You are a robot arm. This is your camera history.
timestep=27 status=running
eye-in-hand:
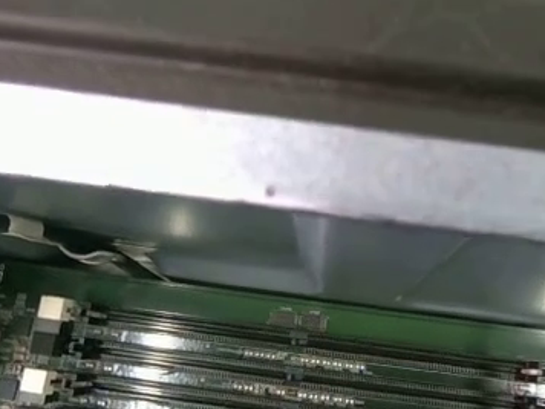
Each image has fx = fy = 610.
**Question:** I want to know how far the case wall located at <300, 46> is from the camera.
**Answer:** I'd say 4.4 cm.

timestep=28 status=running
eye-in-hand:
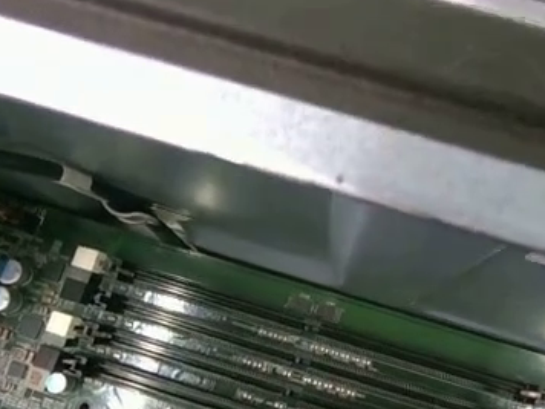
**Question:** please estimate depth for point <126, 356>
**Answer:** It's 19.5 cm away.

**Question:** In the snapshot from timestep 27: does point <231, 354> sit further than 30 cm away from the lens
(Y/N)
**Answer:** N.

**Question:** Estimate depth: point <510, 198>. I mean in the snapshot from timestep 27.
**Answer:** About 4.1 cm.

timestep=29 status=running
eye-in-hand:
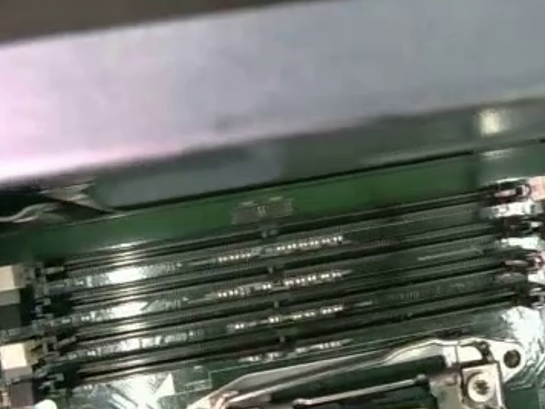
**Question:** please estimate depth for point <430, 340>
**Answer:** I'd say 17.4 cm.

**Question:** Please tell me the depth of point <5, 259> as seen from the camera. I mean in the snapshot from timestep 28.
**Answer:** I'd estimate 19.9 cm.

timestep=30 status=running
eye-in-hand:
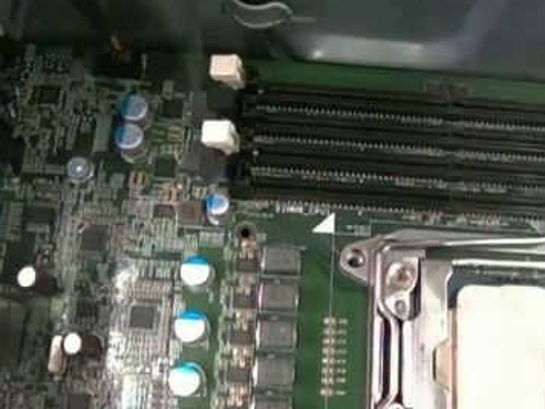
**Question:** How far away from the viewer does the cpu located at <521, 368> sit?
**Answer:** The depth is 16.1 cm.

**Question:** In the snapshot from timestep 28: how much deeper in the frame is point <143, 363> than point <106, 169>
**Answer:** About 3.9 cm.

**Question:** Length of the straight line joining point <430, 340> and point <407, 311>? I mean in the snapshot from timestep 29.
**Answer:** Approximately 1.1 cm.

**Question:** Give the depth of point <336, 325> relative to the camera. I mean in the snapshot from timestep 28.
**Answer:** Roughly 19.2 cm.

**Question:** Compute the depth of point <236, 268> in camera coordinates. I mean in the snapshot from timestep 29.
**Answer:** 18.0 cm.

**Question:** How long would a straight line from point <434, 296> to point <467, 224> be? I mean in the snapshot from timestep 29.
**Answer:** That's roughly 2.4 cm.

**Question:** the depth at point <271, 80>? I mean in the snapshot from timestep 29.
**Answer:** Somewhere near 3.1 cm.

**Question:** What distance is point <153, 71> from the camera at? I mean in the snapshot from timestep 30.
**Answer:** Close to 19.6 cm.

